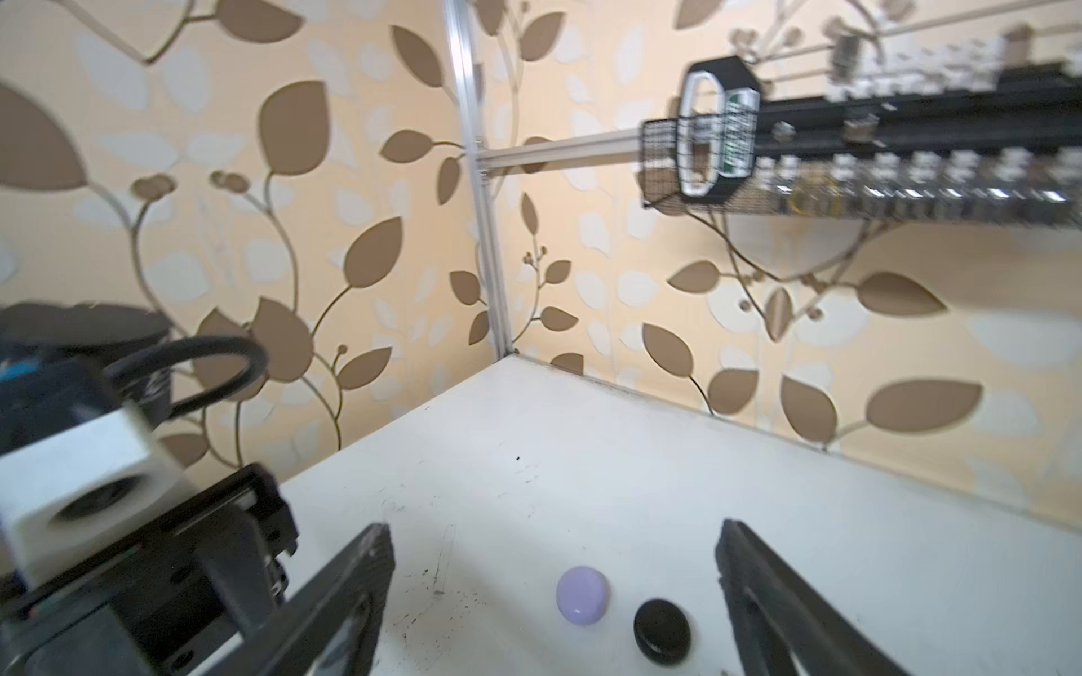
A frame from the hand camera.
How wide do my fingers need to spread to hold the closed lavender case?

Measured across, the closed lavender case comes to 0.051 m.

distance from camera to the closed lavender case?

Relative to the camera, the closed lavender case sits at a depth of 0.366 m.

